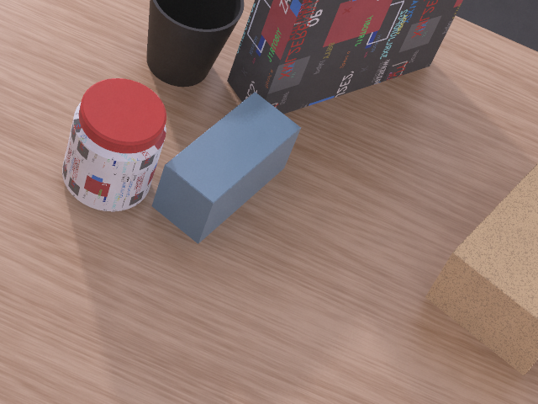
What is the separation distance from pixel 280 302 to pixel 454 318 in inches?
6.18

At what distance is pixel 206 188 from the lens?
1221 mm

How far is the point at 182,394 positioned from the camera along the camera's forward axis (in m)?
1.167

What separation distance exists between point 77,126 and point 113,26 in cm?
21.2

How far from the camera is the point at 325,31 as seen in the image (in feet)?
4.249

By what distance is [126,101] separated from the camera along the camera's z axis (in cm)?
120.9

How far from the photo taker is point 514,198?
1287 millimetres

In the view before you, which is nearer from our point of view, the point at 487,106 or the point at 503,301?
the point at 503,301

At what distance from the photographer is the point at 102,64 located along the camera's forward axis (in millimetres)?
1356

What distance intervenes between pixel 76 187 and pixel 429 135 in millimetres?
363

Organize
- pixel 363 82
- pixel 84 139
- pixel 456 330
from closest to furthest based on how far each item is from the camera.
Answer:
1. pixel 84 139
2. pixel 456 330
3. pixel 363 82

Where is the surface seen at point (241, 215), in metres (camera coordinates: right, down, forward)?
(-0.024, 0.012, 1.290)

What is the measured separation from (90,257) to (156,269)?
57 mm

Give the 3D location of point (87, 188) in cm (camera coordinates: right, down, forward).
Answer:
(-15.4, -1.2, 123.0)

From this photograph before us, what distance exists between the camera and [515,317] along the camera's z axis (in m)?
1.228

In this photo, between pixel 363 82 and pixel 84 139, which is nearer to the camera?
pixel 84 139

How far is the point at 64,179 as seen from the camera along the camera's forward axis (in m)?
1.255
